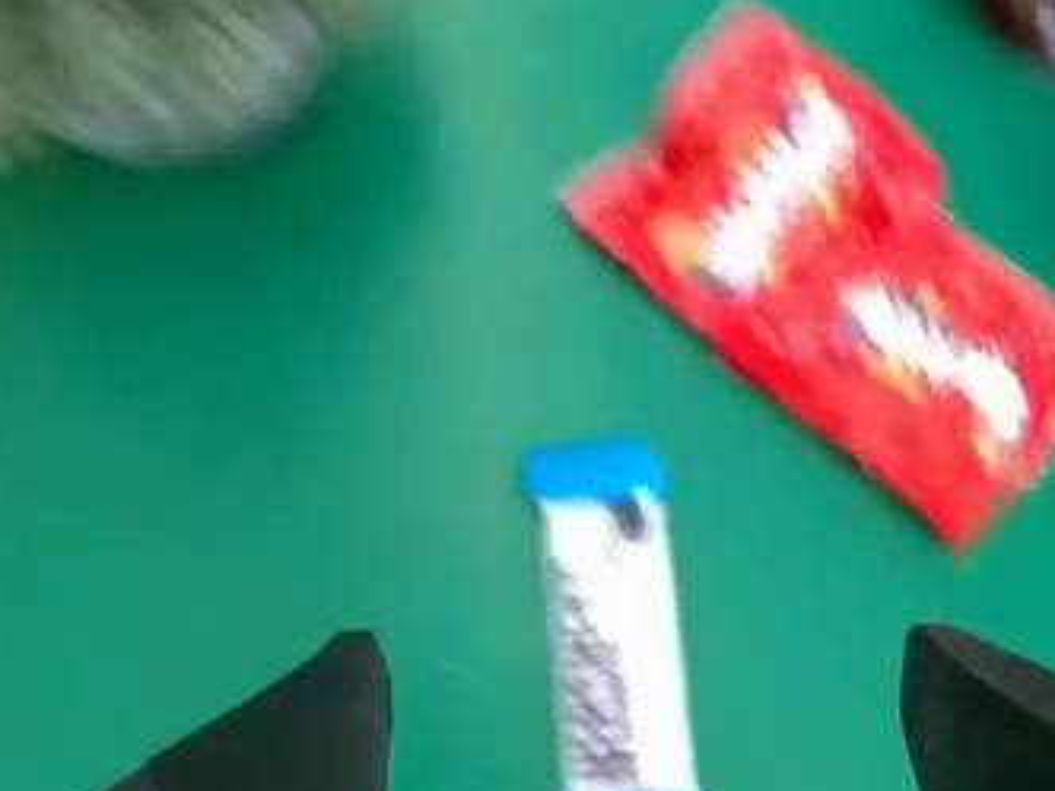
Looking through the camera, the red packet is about 271 millimetres away.
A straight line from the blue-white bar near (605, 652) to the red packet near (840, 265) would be 119 millimetres long.
